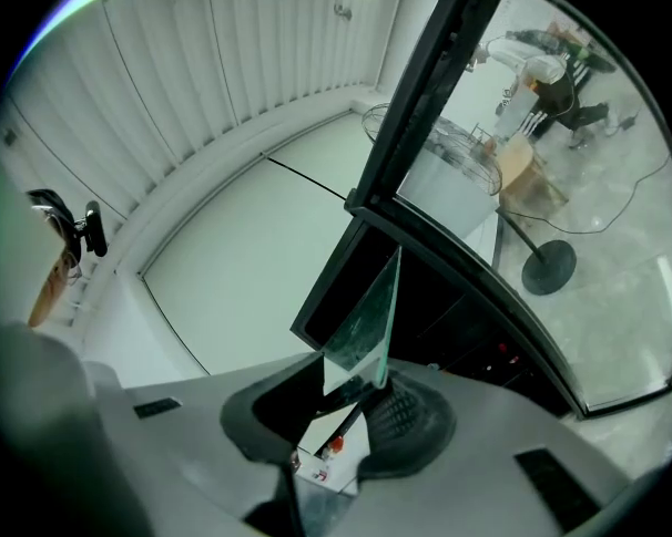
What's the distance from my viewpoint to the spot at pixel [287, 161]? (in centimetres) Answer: 149.9
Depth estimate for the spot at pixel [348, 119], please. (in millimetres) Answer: 1876
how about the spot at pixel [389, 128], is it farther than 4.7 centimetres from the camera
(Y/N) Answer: Y
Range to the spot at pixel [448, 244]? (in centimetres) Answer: 16.1
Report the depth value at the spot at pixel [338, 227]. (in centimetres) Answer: 125.9
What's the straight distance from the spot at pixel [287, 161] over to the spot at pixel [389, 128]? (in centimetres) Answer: 177.8
